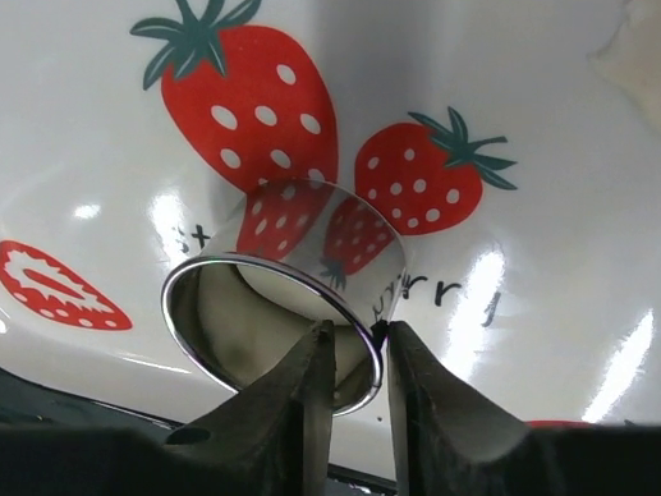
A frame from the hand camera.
Along the camera's viewing axis, the spot at pixel (88, 77) is 15.0 cm out.
Along the camera's viewing axis, the spot at pixel (65, 141) is 16.9 cm out.
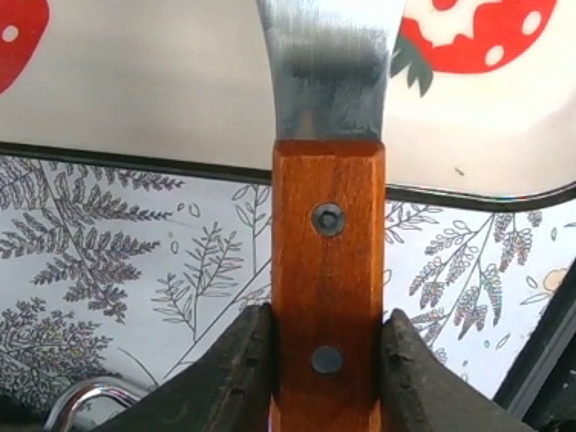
Along the camera's viewing axis, the spot at pixel (49, 215) is 21.4 cm out.
Along the camera's viewing axis, the spot at pixel (468, 232) is 21.3 cm out.
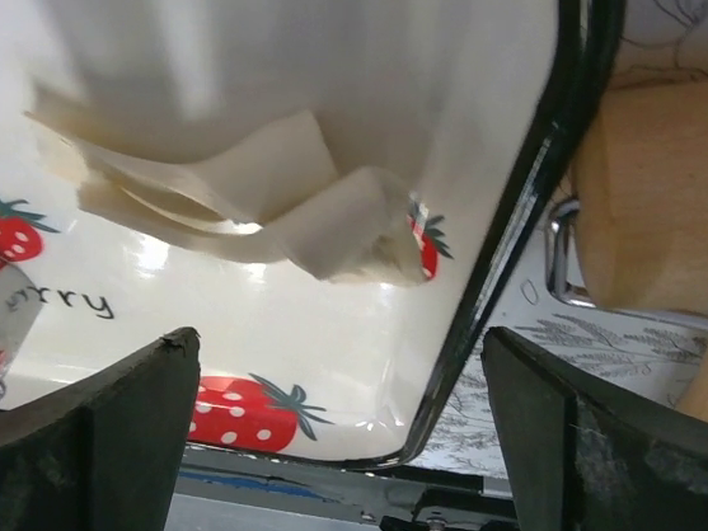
Along the camera's viewing axis, the spot at pixel (262, 205) is 12.1 cm out.
Along the camera's viewing axis, the spot at pixel (348, 146) is 12.4 cm out.
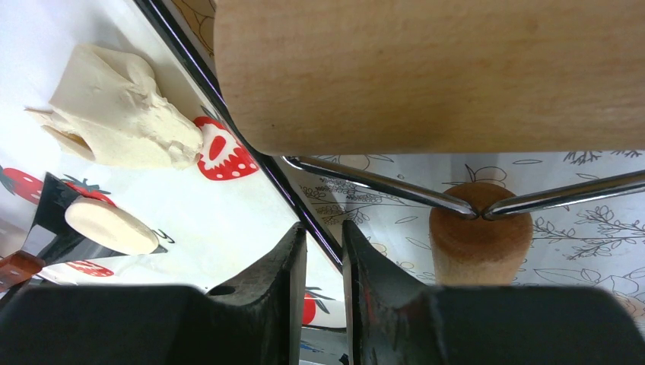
Along the camera's viewing axis, the spot at pixel (624, 299) is 14.6 cm out.
Along the camera's viewing axis, the spot at pixel (117, 47) is 10.3 cm out.
